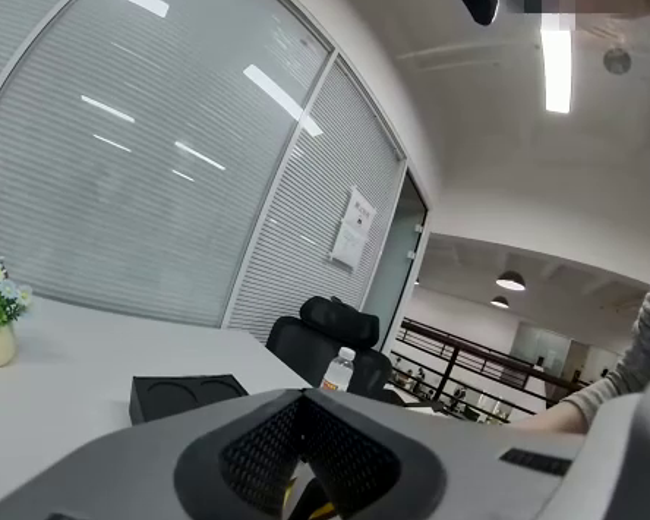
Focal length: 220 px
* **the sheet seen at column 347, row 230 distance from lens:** 144.9 centimetres
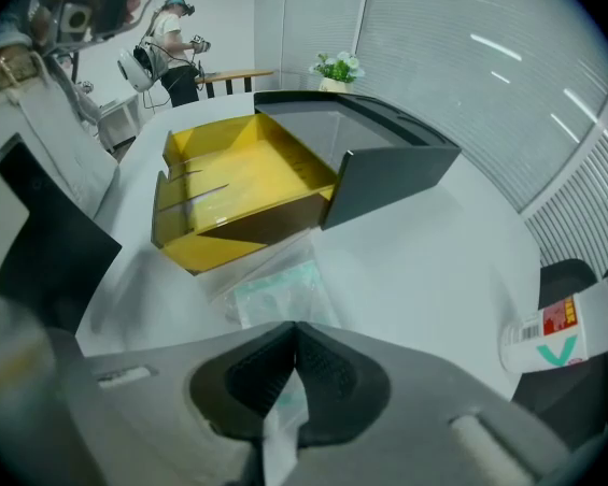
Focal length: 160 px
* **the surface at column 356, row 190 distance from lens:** 12.7 centimetres
